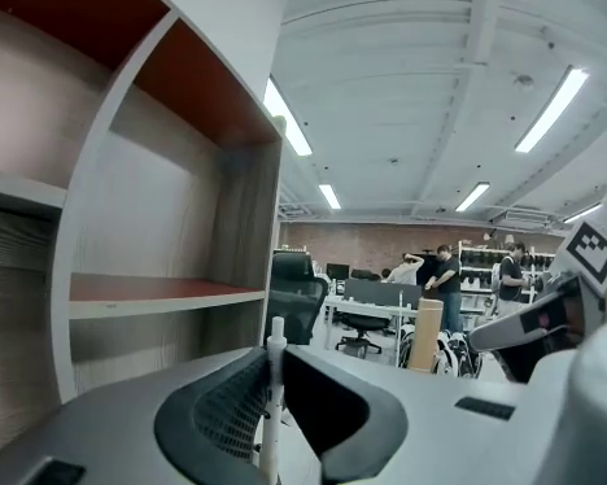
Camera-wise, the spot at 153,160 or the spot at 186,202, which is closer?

spot at 153,160

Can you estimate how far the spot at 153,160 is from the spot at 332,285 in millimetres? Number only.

2591

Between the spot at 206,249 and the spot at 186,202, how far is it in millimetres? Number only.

94

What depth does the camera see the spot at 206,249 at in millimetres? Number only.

328

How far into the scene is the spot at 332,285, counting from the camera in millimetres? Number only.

2634

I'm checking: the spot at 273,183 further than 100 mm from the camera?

yep

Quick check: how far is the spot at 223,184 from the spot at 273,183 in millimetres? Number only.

111

